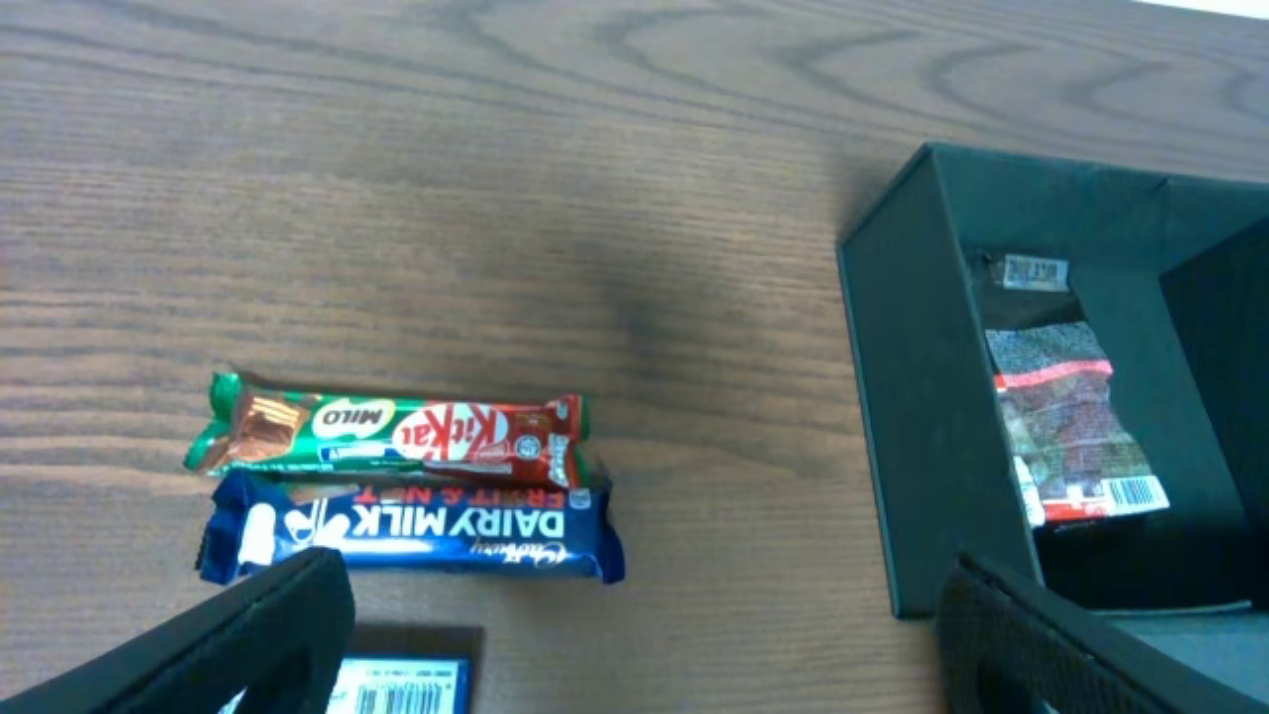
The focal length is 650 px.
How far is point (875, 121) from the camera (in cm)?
37.5
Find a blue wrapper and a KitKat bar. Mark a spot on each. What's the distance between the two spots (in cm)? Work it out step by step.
Blue wrapper: pixel (457, 528), depth: about 22.7 cm
KitKat bar: pixel (288, 427), depth: about 22.6 cm
Offset across the image: about 7.0 cm
Depth offset = 22.7 - 22.6 = 0.1 cm
Total distance = sqrt(offset across the image^2 + depth offset^2) = sqrt(7.0^2 + 0.1^2) = 7.0 cm
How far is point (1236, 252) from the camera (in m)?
0.321
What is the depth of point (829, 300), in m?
0.318
